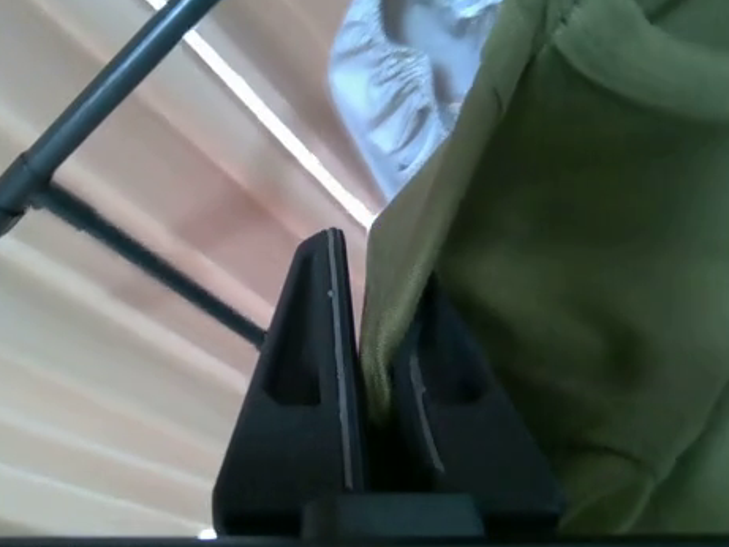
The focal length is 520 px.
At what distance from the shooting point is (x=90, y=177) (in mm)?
590

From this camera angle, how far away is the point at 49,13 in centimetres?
47.4

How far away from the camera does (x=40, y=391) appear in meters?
0.78

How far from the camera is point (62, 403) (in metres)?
0.81

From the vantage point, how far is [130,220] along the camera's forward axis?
25.42 inches

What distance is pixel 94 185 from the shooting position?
59.8 cm

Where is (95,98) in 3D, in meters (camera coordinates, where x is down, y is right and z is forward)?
(-0.118, -0.180, 0.327)

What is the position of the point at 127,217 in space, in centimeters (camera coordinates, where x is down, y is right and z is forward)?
(-7.4, -31.1, 64.5)

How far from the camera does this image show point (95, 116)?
333 mm

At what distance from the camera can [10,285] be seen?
65.6cm

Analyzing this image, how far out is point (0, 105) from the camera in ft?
1.70
